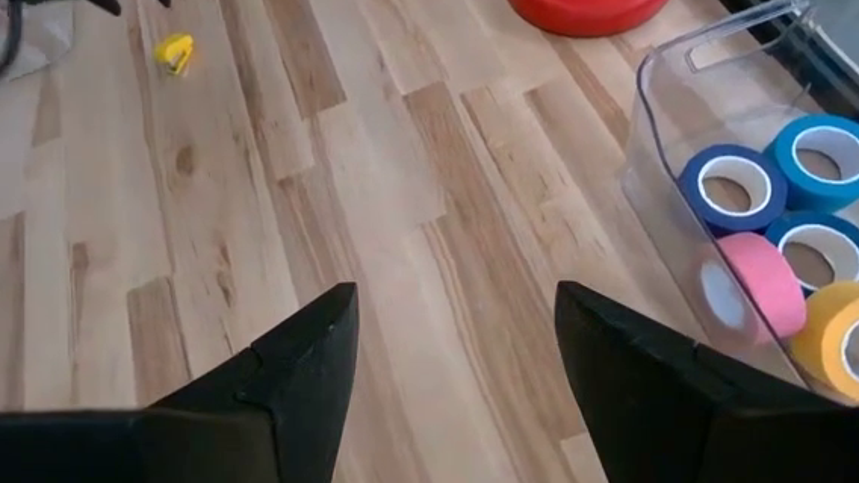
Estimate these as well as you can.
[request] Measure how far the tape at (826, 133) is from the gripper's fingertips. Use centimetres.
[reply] 34.0 centimetres
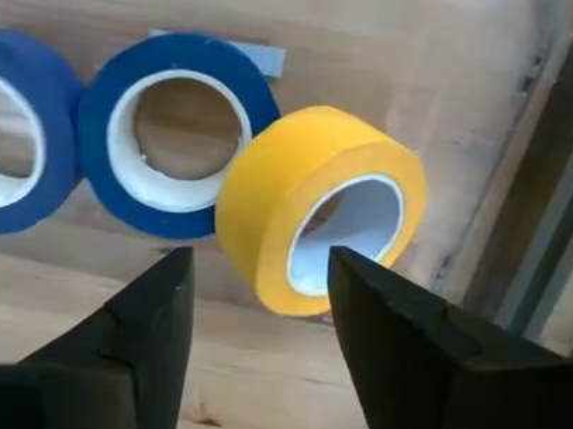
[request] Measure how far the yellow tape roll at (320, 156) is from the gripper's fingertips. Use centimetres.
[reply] 3.2 centimetres
